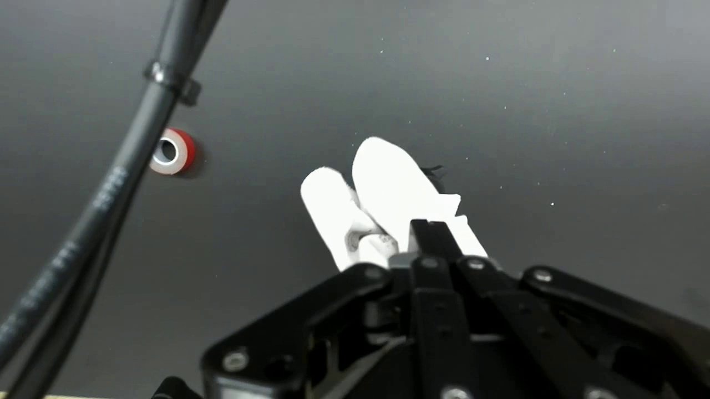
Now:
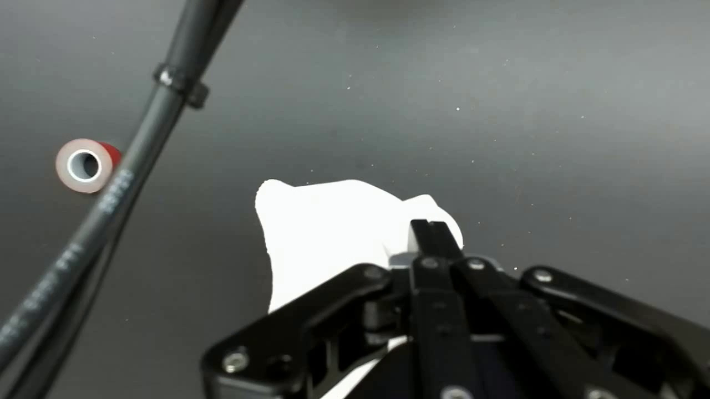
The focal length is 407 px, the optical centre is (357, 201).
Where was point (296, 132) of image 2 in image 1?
[338, 100]
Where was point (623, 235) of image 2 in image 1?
[659, 162]
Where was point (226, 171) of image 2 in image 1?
[281, 142]
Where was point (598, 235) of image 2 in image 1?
[633, 164]
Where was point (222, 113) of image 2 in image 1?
[271, 90]
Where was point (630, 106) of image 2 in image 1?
[664, 32]
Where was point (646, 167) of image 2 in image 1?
[682, 93]
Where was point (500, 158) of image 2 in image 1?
[532, 101]
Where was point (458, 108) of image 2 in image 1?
[487, 58]
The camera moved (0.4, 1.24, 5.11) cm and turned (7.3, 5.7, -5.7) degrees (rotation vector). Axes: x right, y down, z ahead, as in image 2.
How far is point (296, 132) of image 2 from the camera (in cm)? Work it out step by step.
Match in image 1: (338, 100)
Lens distortion: small
Without the rotation = (338, 100) rotated by (-7.3, -5.7, 5.7) degrees = (306, 150)
Parallax in y = 150 − 132 = 18 px
Pixels from centre = 150 − 201 = -51 px
Depth = (focal length × move down − pixels from centre × move ahead) ÷ parallax = (407 × 1.24 − (-51) × 5.11) ÷ 18 = (504.68 − (-260.61)) ÷ 18 = 765.29 ÷ 18 = 42.5 cm
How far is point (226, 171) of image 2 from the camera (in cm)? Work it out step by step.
Match in image 1: (281, 142)
Lens distortion: small
Without the rotation = (281, 142) rotated by (-7.3, -5.7, 5.7) degrees = (243, 184)
Parallax in x = 243 − 226 = 17 px
Pixels from centre = 243 − 357 = -114 px
Depth = (focal length × move right − pixels from centre × move ahead) ÷ parallax = (407 × 0.4 − (-114) × 5.11) ÷ 17 = (162.8 − (-582.54)) ÷ 17 = 745.34 ÷ 17 = 43.8 cm
